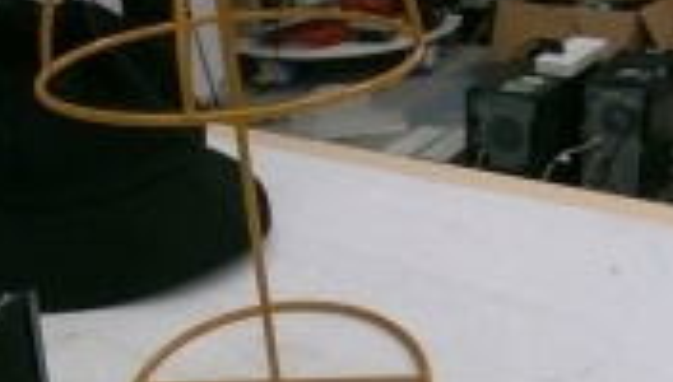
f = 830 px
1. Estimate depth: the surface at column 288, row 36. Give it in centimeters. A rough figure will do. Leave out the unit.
317
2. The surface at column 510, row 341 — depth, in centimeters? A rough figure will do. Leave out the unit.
45
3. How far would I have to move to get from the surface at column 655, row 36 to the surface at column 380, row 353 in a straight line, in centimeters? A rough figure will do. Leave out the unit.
241
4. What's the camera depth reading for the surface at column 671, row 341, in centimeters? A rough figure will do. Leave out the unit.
44
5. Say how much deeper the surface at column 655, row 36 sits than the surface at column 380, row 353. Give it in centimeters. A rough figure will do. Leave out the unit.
213
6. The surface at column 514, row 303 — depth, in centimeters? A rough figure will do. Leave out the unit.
49
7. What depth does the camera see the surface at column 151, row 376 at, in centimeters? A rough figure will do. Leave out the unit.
45
